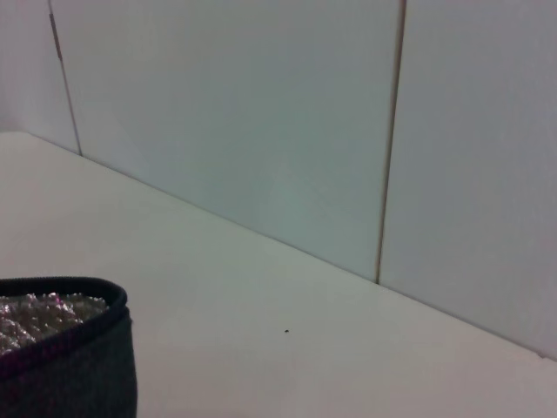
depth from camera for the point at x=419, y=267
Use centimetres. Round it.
36
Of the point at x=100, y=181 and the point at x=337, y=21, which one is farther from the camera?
point at x=100, y=181
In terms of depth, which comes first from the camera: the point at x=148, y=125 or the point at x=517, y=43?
point at x=517, y=43
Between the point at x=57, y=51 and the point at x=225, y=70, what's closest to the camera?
point at x=225, y=70
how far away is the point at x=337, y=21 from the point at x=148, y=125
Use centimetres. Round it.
24
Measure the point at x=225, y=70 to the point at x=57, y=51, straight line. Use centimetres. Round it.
24
